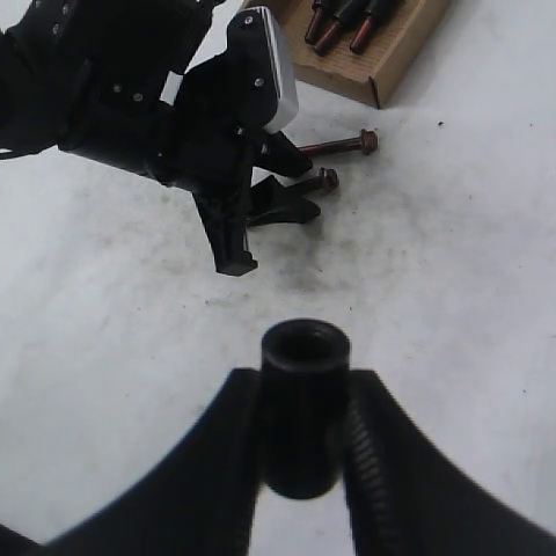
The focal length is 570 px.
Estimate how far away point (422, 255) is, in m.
0.405
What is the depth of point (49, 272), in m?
0.515
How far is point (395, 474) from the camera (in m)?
0.079
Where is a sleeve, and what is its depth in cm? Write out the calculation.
Position in the image: (302, 430)
Opposite edges: (299, 499), (307, 319)
Size in pixels = √((307 - 299)² + (499 - 319)²) = 180 px
Real size ≈ 3.6 cm
Distance from the camera = focal length × real size / size in pixels = 570 × 3.6 / 180 = 11.4 cm
